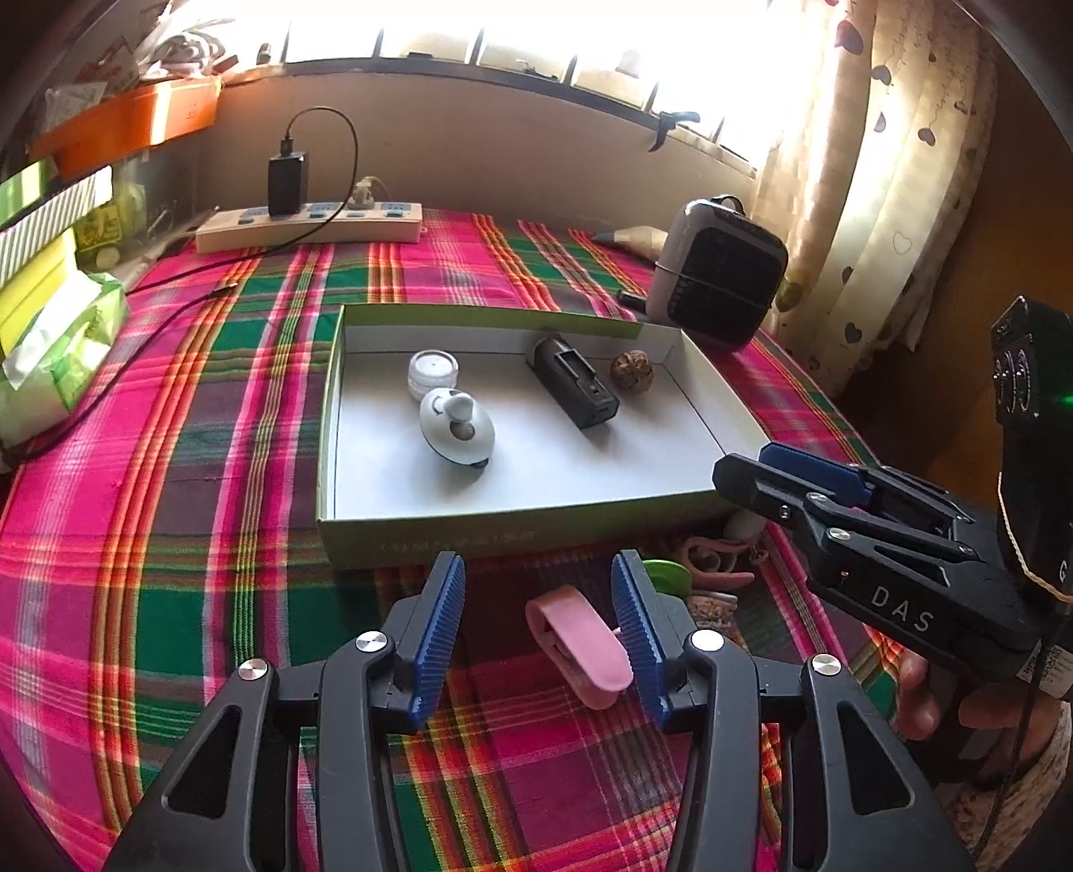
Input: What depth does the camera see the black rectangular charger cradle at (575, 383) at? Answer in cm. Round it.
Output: Looks like 23 centimetres.
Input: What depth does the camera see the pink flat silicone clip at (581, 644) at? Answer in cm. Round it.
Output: Looks like 13 centimetres.
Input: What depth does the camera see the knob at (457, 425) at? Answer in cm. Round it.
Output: Looks like 18 centimetres.
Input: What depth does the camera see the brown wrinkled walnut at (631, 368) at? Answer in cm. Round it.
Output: Looks like 26 centimetres.
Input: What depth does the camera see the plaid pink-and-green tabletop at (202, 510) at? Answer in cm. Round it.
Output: Looks like 14 centimetres.
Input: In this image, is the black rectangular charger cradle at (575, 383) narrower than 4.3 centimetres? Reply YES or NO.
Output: YES
